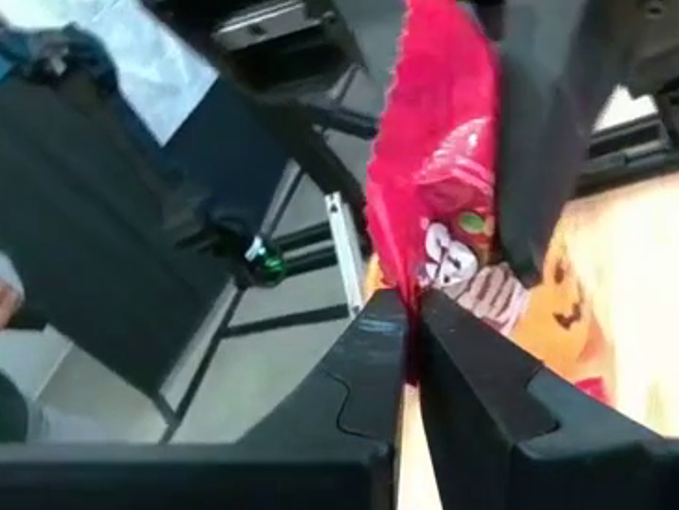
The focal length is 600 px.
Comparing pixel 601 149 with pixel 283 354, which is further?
pixel 283 354

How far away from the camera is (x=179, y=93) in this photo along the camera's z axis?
9.003 feet

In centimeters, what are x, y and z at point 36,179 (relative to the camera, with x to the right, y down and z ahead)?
(-112.1, -28.1, 226.5)

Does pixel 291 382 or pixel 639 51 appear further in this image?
pixel 291 382

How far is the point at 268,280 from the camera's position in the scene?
2.928 feet

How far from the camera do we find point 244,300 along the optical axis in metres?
2.682

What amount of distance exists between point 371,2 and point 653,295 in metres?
0.435

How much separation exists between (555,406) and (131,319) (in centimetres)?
260.3

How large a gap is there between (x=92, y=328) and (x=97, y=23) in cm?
126.9

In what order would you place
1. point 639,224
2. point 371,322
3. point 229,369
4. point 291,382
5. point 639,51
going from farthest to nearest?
1. point 229,369
2. point 291,382
3. point 639,224
4. point 639,51
5. point 371,322

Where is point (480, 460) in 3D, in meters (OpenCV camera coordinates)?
(0.017, 0.024, 0.072)

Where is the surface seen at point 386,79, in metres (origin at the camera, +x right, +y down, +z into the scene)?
(0.010, -0.039, 0.131)

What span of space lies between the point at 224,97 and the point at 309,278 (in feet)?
3.448

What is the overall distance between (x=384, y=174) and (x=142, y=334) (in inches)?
101.71

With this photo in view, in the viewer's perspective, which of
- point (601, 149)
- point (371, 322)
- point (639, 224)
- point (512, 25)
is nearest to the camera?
point (371, 322)

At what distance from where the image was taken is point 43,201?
228.3 centimetres

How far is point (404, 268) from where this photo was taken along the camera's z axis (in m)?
0.106

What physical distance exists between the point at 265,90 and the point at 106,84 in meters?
0.691

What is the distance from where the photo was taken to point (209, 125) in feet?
9.307

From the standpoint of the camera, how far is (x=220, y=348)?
254.0 centimetres

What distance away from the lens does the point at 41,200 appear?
2278mm

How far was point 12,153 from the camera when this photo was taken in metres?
2.213
